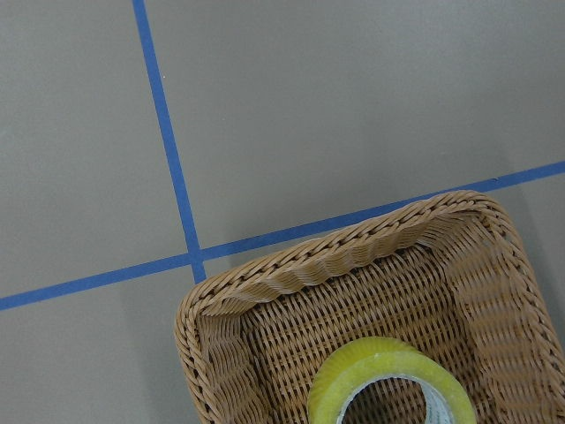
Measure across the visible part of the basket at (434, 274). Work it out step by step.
Physical size ≈ 25.1 cm
Edge pixels: (179, 307), (545, 307)
Apparent size = 545 - 179 = 366 px
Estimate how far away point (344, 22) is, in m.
0.38
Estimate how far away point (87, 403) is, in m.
0.34
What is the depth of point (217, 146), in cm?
36.3
